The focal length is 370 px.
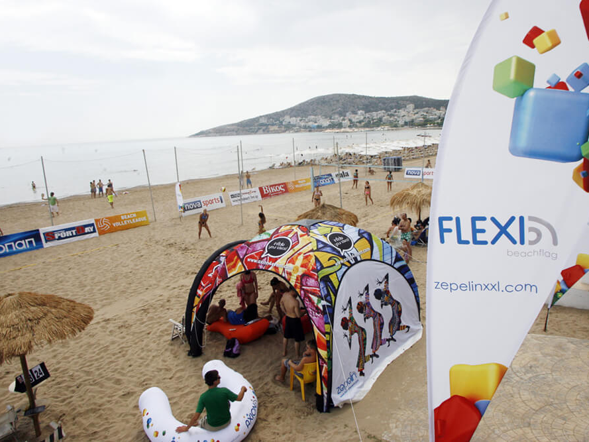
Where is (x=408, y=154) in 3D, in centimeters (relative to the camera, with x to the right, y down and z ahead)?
(1527, -897, 4913)

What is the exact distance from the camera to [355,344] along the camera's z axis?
5.58m

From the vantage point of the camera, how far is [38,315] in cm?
503

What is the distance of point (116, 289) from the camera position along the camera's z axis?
10.1m

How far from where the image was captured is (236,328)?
713 centimetres

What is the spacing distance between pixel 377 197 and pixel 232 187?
14973 millimetres

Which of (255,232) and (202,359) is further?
(255,232)

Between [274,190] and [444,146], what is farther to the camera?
[274,190]

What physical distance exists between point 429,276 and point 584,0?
1.68 metres

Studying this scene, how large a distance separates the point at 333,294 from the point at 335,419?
170 centimetres

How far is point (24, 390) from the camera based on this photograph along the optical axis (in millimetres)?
5270

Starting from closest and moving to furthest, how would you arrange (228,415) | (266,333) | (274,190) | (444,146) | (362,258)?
(444,146), (228,415), (362,258), (266,333), (274,190)

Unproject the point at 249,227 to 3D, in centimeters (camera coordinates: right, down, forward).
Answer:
(-192, 28, 1575)

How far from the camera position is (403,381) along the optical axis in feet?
18.7

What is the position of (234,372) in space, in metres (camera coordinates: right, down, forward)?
(-0.91, 2.31, 5.61)

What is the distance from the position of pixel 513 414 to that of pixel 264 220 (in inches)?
354

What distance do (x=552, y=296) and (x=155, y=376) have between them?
272 inches

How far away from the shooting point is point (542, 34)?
2.01 meters

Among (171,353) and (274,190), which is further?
(274,190)

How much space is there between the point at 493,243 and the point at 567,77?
98 centimetres

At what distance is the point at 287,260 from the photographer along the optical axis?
19.4 feet

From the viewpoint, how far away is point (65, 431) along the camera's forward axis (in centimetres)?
527

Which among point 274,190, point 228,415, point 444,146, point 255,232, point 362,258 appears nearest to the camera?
point 444,146
